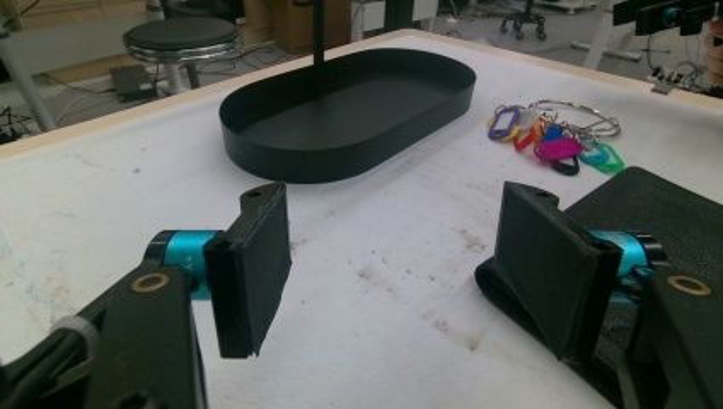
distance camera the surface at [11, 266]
Depth: 21.4 cm.
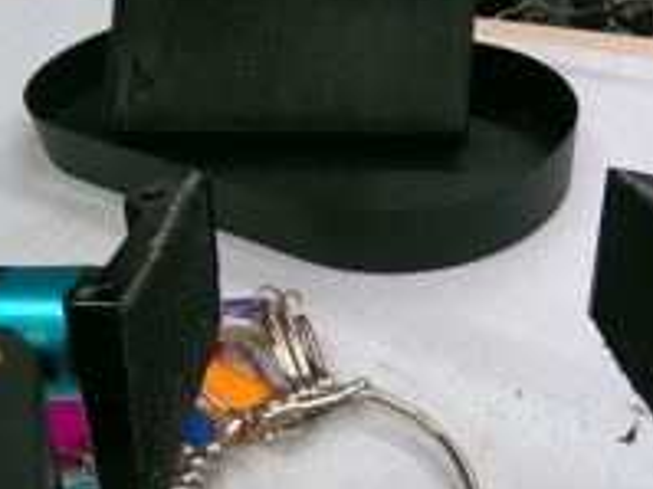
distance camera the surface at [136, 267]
Depth: 8.4 cm.
